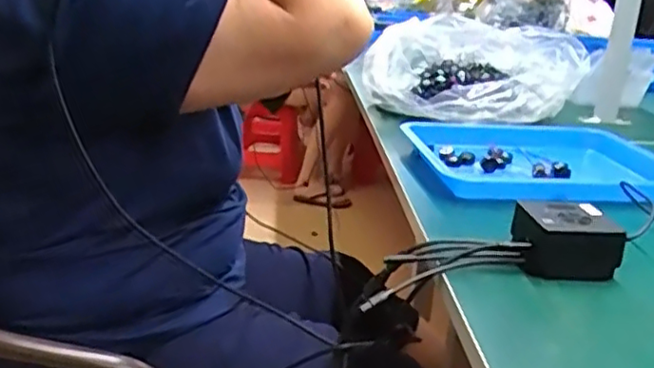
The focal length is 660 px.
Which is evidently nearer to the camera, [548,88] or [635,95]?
[548,88]

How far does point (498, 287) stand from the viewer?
0.570 m

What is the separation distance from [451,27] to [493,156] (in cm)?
38.5

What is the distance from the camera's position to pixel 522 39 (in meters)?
1.194

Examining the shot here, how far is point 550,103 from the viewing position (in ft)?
3.723

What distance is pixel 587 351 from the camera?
0.480 meters

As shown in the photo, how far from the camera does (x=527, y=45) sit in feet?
3.939

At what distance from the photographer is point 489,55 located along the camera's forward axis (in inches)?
48.38

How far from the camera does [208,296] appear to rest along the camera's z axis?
0.832 m

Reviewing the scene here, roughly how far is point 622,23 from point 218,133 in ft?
2.627

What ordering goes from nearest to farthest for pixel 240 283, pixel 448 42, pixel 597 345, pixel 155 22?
pixel 597 345, pixel 155 22, pixel 240 283, pixel 448 42

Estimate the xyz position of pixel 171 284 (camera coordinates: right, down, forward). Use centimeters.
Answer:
(-18.8, 12.2, 78.7)

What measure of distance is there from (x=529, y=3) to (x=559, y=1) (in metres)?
0.093

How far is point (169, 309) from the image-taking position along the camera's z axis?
78.8 centimetres

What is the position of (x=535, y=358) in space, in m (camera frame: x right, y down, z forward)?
(0.148, 0.124, 0.470)

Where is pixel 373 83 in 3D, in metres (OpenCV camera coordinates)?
(0.085, -0.187, 1.221)

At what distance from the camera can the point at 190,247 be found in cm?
83.1

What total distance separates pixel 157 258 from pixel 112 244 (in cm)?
5.4

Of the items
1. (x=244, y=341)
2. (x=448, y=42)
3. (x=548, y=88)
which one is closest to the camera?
(x=244, y=341)

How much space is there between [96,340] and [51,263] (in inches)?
4.06

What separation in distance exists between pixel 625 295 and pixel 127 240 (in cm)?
52.7

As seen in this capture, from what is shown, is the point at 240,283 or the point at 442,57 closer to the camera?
the point at 240,283
